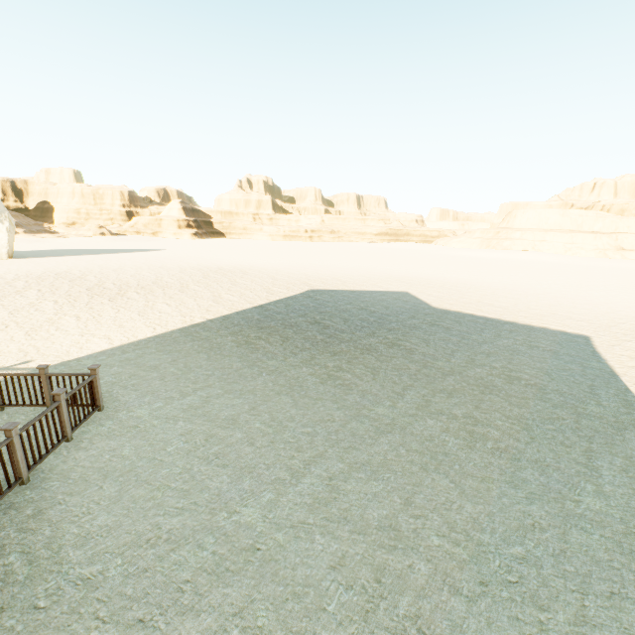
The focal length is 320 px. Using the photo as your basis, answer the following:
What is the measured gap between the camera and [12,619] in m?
3.21

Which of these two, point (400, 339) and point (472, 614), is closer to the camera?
point (472, 614)

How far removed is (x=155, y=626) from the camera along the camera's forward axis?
10.5 ft

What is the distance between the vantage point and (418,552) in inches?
160

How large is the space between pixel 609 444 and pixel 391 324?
326 inches

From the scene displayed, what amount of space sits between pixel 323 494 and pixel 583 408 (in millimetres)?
6942

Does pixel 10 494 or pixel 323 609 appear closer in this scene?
pixel 323 609

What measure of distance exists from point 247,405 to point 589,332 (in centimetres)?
1509

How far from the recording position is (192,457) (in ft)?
18.1

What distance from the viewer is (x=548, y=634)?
10.7ft

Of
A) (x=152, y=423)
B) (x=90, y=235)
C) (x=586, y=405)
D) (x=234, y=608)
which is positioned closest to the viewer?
(x=234, y=608)

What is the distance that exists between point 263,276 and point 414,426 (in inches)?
830

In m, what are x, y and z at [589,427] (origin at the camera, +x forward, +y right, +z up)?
(6.91, 5.92, -2.38)

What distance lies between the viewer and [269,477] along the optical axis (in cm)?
516

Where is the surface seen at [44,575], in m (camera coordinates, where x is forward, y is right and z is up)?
(3.62, -3.12, -2.95)

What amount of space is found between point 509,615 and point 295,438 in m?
3.81

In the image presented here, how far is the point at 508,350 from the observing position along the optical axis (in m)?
11.3

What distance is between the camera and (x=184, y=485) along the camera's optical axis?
16.2 feet

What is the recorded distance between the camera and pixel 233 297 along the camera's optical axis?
18000 mm

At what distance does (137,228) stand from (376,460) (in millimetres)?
83903

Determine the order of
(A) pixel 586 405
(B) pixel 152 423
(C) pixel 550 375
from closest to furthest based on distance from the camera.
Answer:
(B) pixel 152 423, (A) pixel 586 405, (C) pixel 550 375

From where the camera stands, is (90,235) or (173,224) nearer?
(90,235)

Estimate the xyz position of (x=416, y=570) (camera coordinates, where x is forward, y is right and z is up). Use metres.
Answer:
(3.84, 1.19, -3.06)
